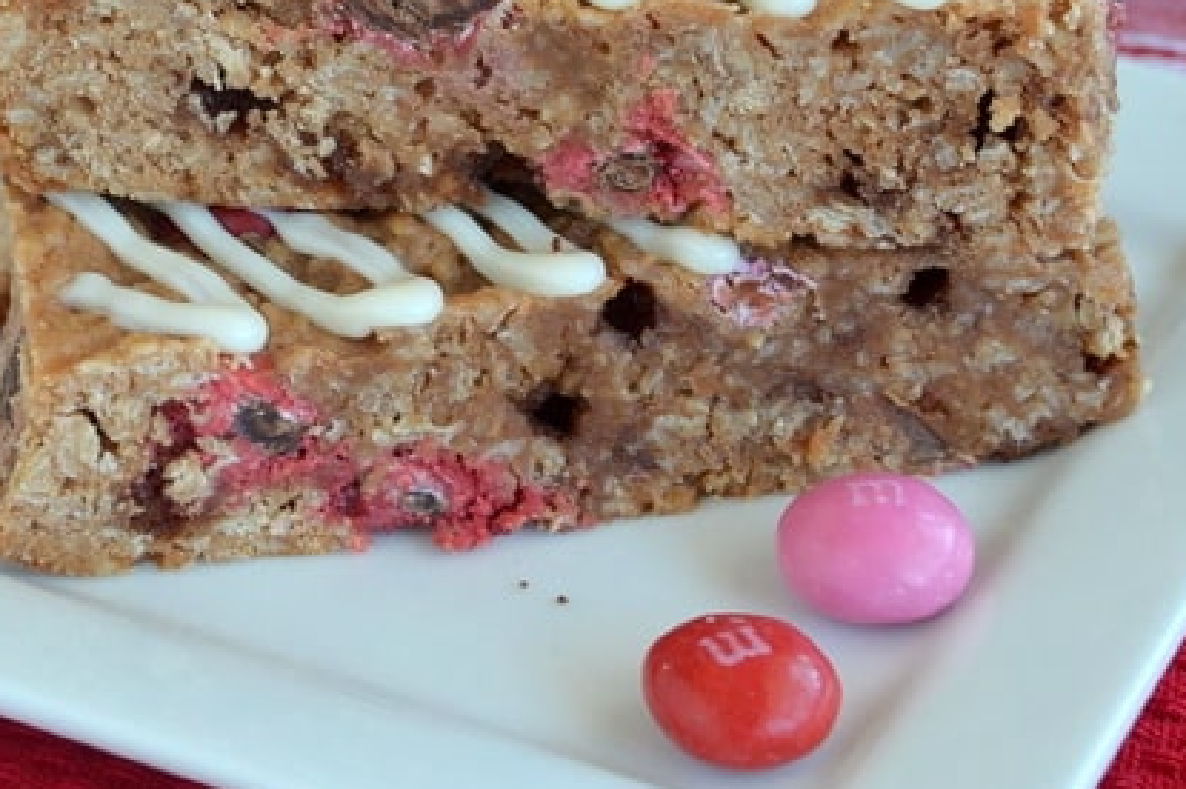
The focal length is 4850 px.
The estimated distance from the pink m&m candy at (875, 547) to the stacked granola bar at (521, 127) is 4.3cm.
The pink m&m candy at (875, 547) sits 37.3cm from the camera.
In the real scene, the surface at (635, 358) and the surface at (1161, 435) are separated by 4.3cm, point to point.
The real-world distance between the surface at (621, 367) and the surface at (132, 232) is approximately 4.1cm.
